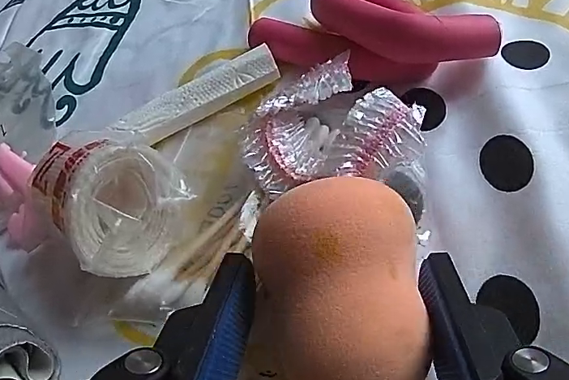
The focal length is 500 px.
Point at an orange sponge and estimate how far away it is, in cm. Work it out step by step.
Position in the image: (346, 295)
Edges: (266, 318), (420, 296)
Span in pixels = √((420 - 266)² + (318 - 296)²) = 156 px
Physical span ≈ 3.3 cm
Distance = focal length · physical span / span in pixels = 500 · 3.3 / 156 = 10.6 cm
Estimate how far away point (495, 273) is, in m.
0.124
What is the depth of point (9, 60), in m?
0.246
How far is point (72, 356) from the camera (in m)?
0.127
